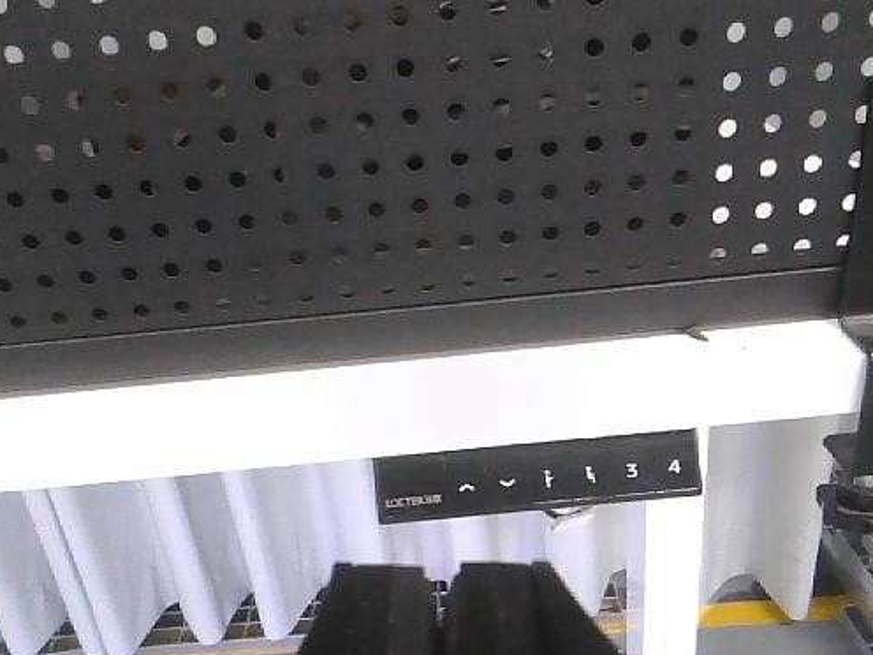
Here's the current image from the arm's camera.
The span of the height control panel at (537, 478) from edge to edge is 26 millimetres.
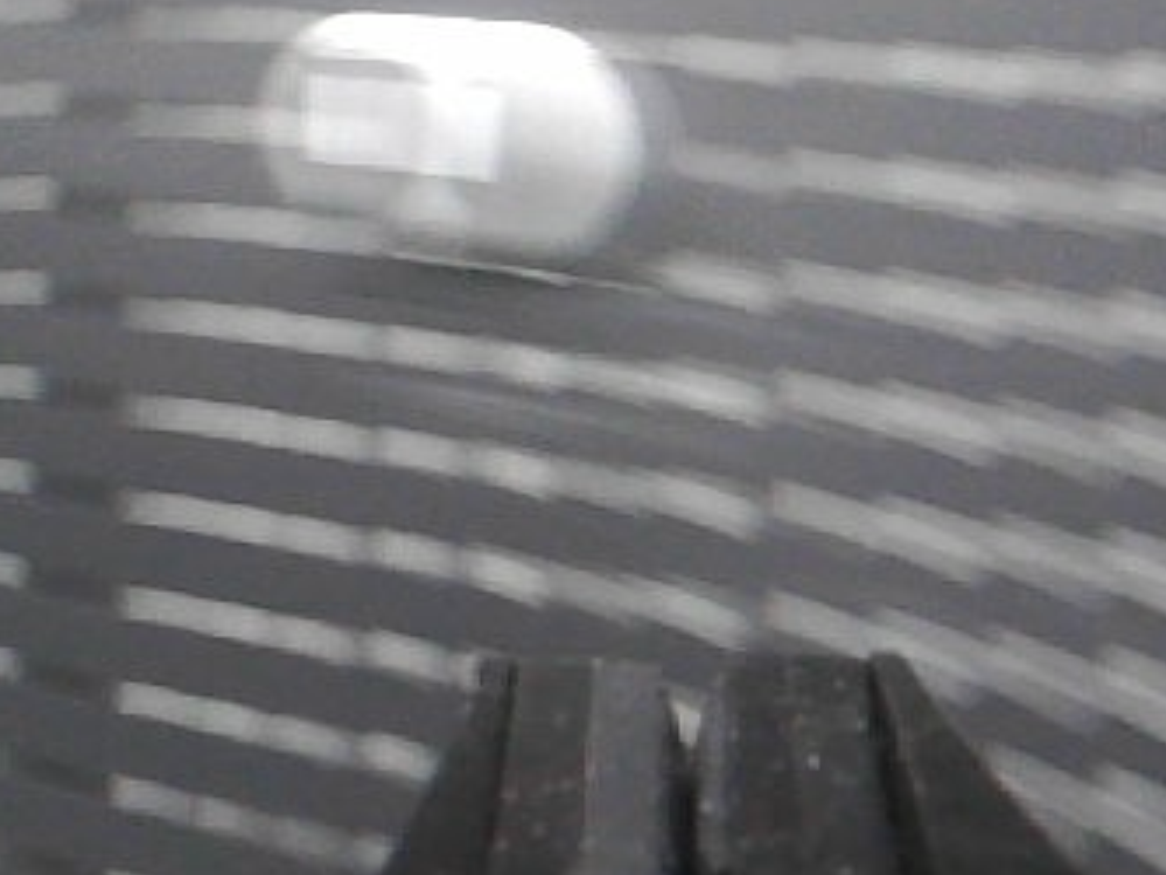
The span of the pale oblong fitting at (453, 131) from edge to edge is 36 millimetres.
